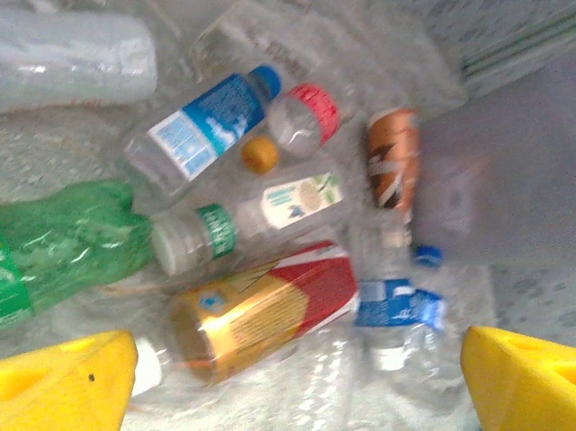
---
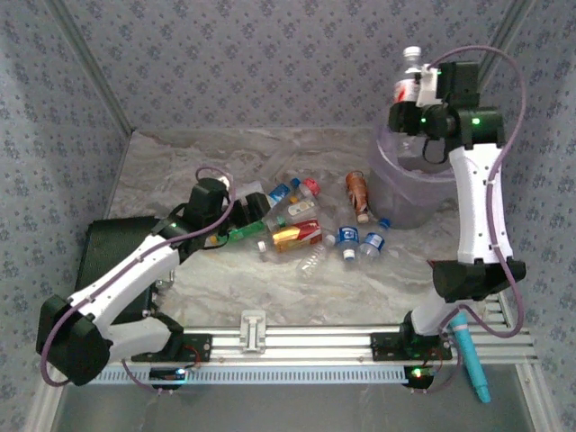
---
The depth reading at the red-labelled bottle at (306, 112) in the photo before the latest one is 31 centimeters.
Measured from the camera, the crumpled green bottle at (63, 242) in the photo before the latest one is 17 centimeters away.
